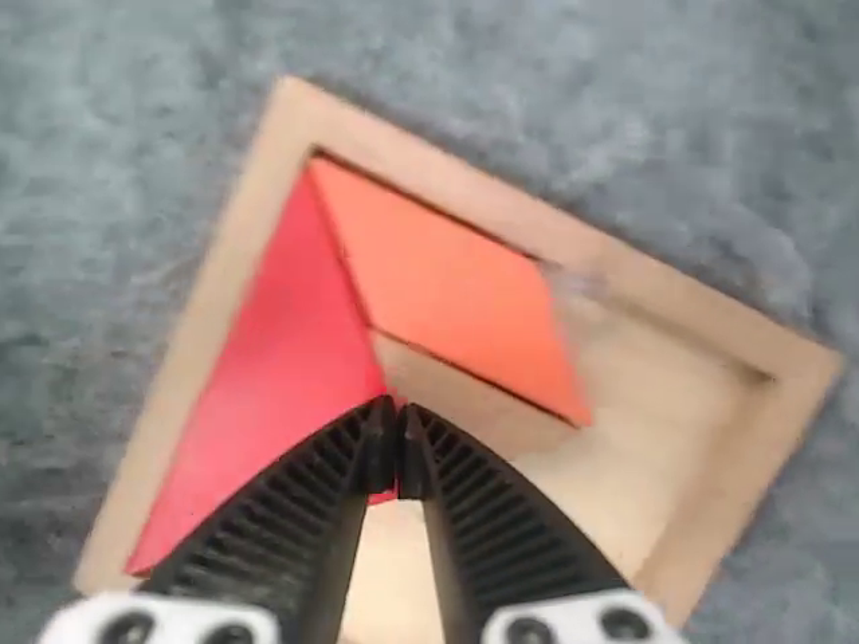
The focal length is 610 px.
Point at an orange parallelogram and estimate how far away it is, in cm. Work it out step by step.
Pixel: (450, 287)
Opposite edges: (423, 350), (478, 234)
Apparent span = sqrt((478 - 423)^2 + (350 - 234)^2) = 128 px
Actual span: about 2.7 cm
Depth = focal length * actual span / apparent span = 610 * 2.7 / 128 = 12.9 cm
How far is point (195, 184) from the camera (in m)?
0.129
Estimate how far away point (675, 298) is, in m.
0.122
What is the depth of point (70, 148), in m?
0.129
